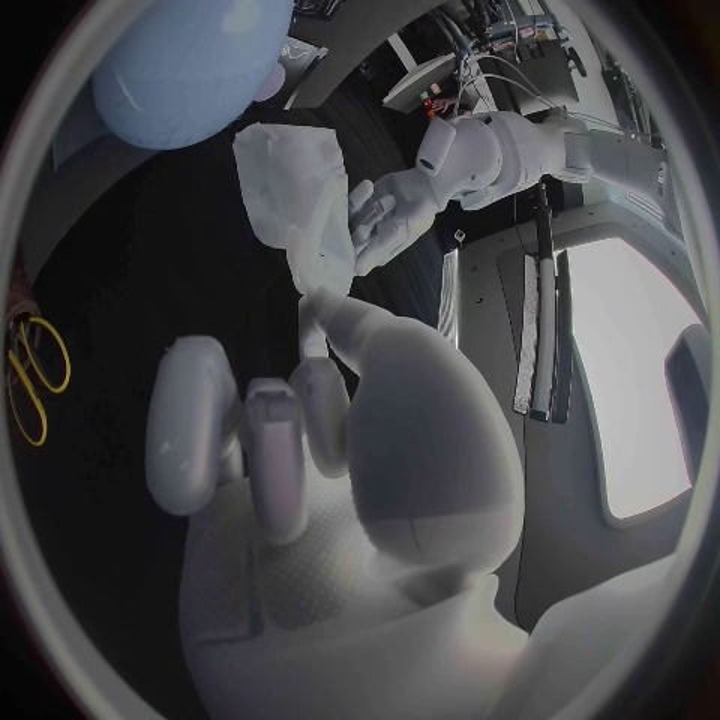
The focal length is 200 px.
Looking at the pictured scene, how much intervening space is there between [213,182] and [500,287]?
2.410 m

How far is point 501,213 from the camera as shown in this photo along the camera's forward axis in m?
2.015

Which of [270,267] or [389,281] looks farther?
[389,281]

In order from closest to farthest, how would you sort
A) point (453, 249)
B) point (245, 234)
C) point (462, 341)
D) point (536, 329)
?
point (536, 329)
point (245, 234)
point (462, 341)
point (453, 249)

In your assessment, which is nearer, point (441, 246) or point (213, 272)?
point (213, 272)

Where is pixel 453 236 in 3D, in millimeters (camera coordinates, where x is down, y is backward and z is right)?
(-1434, -2521, 1437)

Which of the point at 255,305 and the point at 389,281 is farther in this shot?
the point at 389,281

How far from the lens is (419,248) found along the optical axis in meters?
1.844

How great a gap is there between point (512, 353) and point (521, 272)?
0.897m

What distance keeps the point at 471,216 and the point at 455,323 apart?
1413 mm

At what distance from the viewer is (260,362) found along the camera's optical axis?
0.576 metres

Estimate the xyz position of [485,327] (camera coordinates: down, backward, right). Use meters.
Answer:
(-0.243, -1.685, 1.245)

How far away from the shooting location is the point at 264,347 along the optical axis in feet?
1.944

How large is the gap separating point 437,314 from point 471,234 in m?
1.350

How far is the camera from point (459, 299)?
2.068 m

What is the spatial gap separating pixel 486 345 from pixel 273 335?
5.715ft

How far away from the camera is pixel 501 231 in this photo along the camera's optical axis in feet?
7.077

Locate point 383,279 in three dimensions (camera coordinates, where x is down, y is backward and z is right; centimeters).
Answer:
(-41.0, -125.0, 18.4)

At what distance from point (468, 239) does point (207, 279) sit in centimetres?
311.2

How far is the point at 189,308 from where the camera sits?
0.418 metres

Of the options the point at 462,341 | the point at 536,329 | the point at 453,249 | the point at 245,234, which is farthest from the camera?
the point at 453,249

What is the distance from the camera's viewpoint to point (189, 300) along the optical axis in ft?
1.371

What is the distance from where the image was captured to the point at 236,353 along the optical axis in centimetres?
51.7
